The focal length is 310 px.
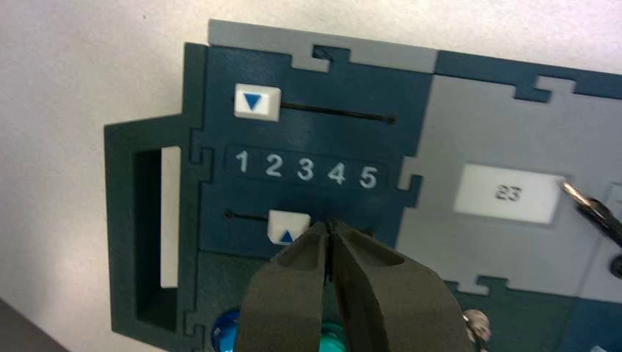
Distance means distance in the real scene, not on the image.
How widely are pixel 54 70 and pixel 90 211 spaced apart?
0.110m

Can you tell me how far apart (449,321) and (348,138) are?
91 millimetres

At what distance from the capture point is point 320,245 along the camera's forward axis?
0.106 meters

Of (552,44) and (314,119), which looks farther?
(552,44)

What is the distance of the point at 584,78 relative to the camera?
0.136 meters

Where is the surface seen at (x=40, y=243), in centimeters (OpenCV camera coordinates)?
(-22.7, 5.8, 26.1)

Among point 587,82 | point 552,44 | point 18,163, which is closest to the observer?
point 587,82

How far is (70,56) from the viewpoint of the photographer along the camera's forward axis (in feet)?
0.732

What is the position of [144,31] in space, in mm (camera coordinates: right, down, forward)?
(-116, -101, 218)

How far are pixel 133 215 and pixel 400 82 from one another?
0.474ft

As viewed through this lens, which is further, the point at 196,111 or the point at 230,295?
the point at 230,295

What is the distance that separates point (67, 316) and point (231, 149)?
0.264 m

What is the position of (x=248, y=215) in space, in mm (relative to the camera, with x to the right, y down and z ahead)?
(-30, 20, 155)

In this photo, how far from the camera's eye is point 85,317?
27.8cm

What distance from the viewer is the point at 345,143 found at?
5.71 inches

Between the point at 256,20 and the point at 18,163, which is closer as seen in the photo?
the point at 256,20

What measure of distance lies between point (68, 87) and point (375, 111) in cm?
22.8

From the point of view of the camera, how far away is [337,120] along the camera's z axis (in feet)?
0.468

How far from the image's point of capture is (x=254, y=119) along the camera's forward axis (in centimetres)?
14.3

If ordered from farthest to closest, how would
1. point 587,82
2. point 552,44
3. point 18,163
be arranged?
point 18,163, point 552,44, point 587,82

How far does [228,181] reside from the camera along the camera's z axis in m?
0.151

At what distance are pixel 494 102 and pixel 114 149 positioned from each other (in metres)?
0.179

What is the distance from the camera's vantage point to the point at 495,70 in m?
0.136
